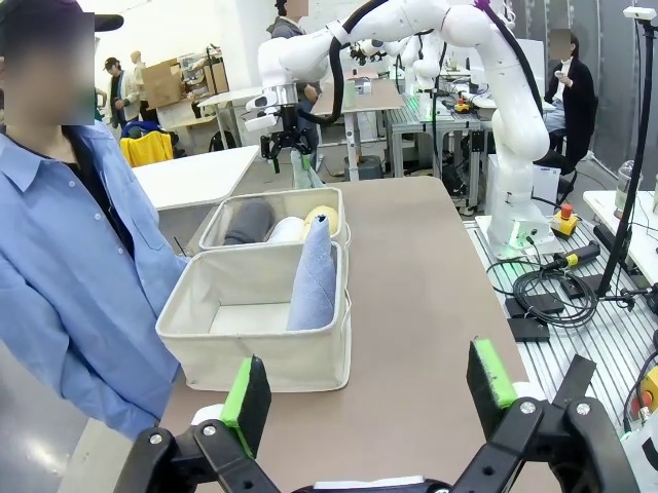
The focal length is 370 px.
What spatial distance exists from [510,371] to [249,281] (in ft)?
1.642

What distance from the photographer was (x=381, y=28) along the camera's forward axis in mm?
698

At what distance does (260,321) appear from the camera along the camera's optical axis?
0.697 metres

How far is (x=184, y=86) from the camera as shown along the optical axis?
3.768 m

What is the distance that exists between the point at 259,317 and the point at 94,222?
0.356 m

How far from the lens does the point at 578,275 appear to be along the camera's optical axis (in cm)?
86.8

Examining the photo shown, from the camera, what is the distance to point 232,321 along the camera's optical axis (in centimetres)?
70.2

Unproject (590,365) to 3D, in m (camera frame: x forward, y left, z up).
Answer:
(0.631, -0.561, -0.243)

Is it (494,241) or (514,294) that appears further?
(494,241)

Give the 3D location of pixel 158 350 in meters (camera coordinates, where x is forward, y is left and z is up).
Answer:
(0.597, 0.299, -0.176)

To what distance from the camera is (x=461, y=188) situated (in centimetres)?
277.8

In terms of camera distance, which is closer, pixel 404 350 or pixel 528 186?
pixel 404 350

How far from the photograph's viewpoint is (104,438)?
1.387 m

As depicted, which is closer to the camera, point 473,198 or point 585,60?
point 473,198

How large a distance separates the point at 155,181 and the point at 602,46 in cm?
420.9

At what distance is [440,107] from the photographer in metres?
2.626

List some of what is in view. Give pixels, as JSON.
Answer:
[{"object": "yellow roll", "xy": [333, 217]}]

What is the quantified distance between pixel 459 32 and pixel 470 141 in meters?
1.955
